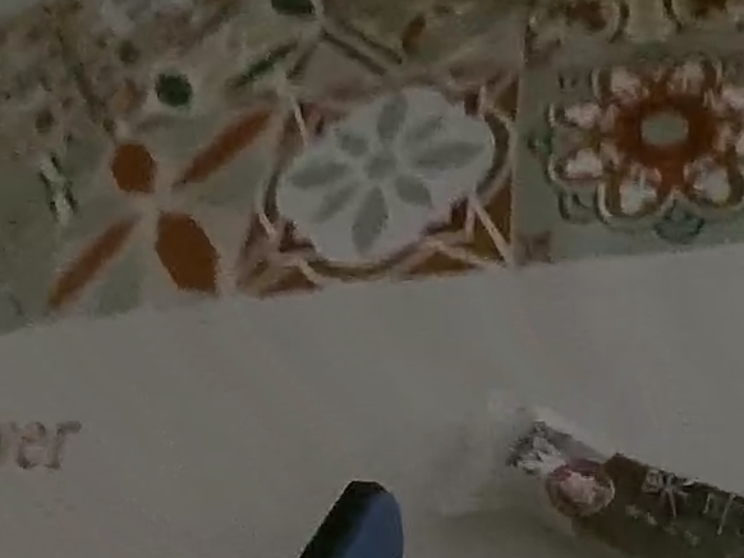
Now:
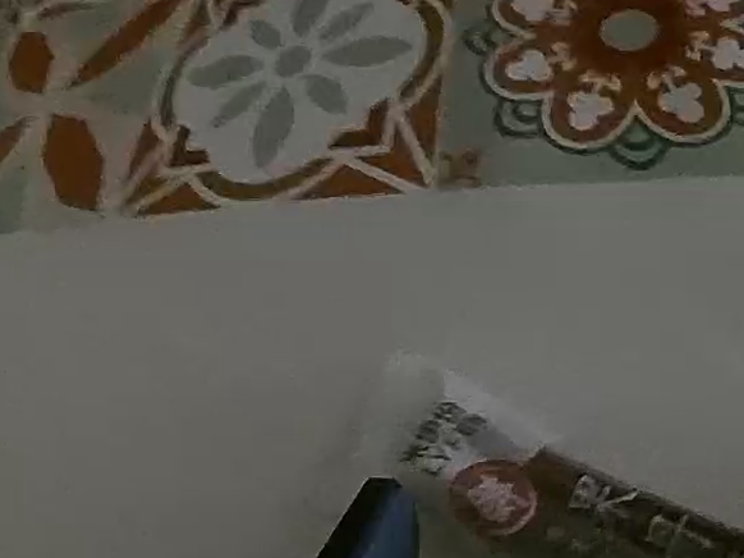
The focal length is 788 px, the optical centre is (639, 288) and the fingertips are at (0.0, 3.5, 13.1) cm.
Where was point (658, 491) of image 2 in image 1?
[708, 482]
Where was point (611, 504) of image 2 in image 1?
[674, 488]
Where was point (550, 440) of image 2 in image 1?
[621, 450]
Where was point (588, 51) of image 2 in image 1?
[632, 148]
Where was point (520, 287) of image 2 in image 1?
[590, 337]
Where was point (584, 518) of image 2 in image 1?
[654, 499]
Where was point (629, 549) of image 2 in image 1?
[690, 521]
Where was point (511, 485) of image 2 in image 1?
[594, 478]
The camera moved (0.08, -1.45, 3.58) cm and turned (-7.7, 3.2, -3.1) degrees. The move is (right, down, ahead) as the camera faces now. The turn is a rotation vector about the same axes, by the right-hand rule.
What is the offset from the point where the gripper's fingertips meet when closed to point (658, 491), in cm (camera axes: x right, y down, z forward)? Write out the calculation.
In image 1: (708, 482)
Lens distortion: small
Corrected for the turn = (708, 482) rotated by (7.7, -3.2, 3.1) degrees = (655, 374)
Shift in y = 374 - 491 = -117 px
Pixels from centre = 374 - 288 = 86 px
Depth = (focal length * move down - pixels from centre * move ahead) / shift = (788 * (-1.45) - 86 * 3.58) / (-117) = (-1142.6 - 307.88) / (-117) = -1450.48 / (-117) = 12.4 cm
Right of the camera = (x - centre x) * depth / focal length = (658 - 639) * 12.4 / 788 = 0.3 cm
Down from the camera = (y - centre y) * depth / focal length = (491 - 288) * 12.4 / 788 = 3.2 cm
From the fingertips = (right, down, depth) - fingertips = (0.3, 3.2, 12.4) - (0.0, 3.5, 13.1) = (0.3, -0.3, -0.7) cm
If I closed now, would that point be between the fingertips? yes
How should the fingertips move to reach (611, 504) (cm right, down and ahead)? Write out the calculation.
In image 1: (674, 488)
Lens distortion: small
Corrected for the turn = (674, 488) rotated by (7.7, -3.2, 3.1) degrees = (622, 379)
Shift in y = 379 - 504 = -125 px
Pixels from centre = 379 - 288 = 91 px
Depth = (focal length * move down - pixels from centre * move ahead) / shift = (788 * (-1.45) - 91 * 3.58) / (-125) = (-1142.6 - 325.78) / (-125) = -1468.38 / (-125) = 11.7 cm
Right of the camera = (x - centre x) * depth / focal length = (611 - 639) * 11.7 / 788 = -0.4 cm
Down from the camera = (y - centre y) * depth / focal length = (504 - 288) * 11.7 / 788 = 3.2 cm
From the fingertips = (right, down, depth) - fingertips = (-0.4, 3.2, 11.7) - (0.0, 3.5, 13.1) = (-0.4, -0.3, -1.4) cm
If I closed now, would that point be between the fingertips? yes
